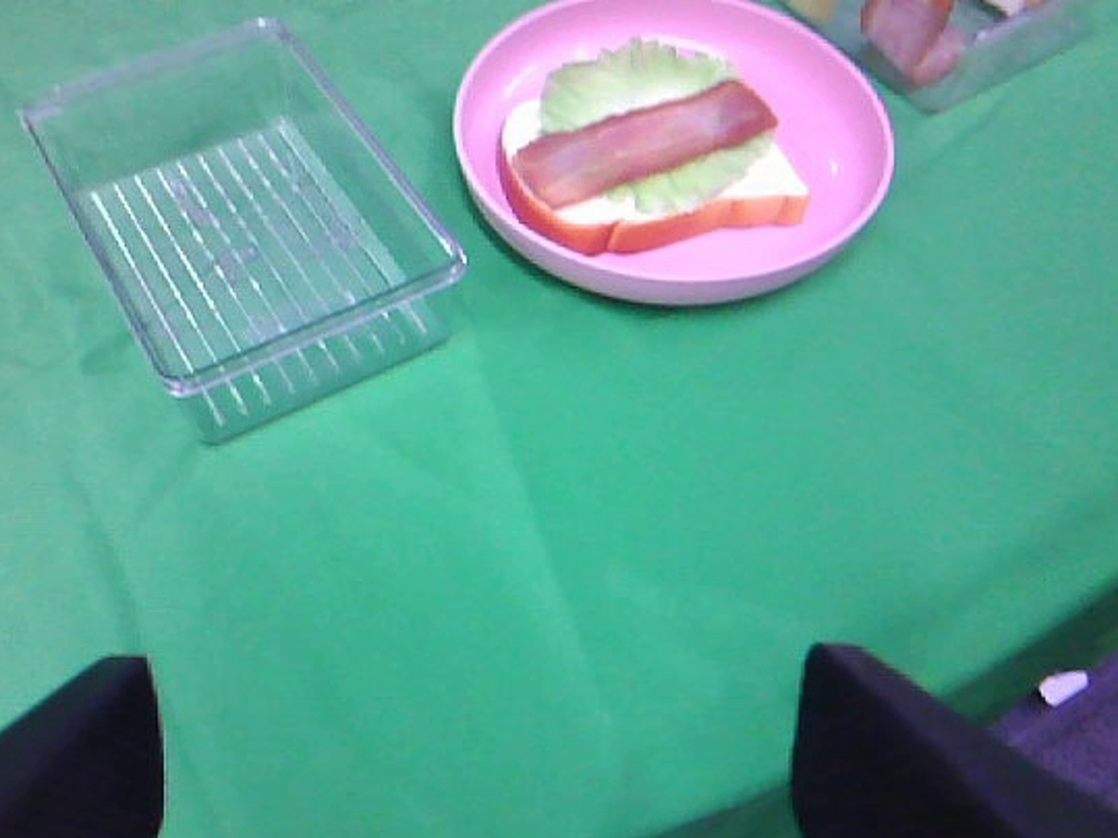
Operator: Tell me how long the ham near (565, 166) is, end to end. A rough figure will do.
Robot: about 13 cm
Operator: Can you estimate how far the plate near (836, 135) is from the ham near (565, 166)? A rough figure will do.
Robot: about 15 cm
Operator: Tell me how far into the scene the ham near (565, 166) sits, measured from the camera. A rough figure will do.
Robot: about 48 cm
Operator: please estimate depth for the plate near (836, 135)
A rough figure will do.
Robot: about 52 cm
